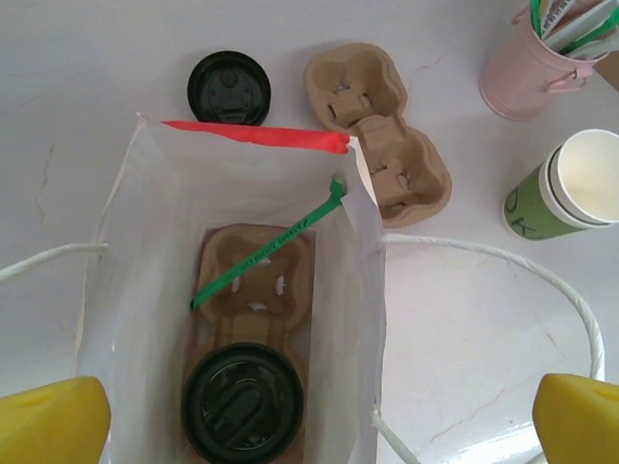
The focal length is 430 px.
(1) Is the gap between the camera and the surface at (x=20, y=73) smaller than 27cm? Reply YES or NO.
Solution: NO
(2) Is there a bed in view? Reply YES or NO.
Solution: NO
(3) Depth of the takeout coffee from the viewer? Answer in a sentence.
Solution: Relative to the camera, the takeout coffee sits at a depth of 29.8cm.
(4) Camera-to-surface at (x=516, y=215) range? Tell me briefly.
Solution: The surface at (x=516, y=215) lies at roughly 45.1cm from the camera.
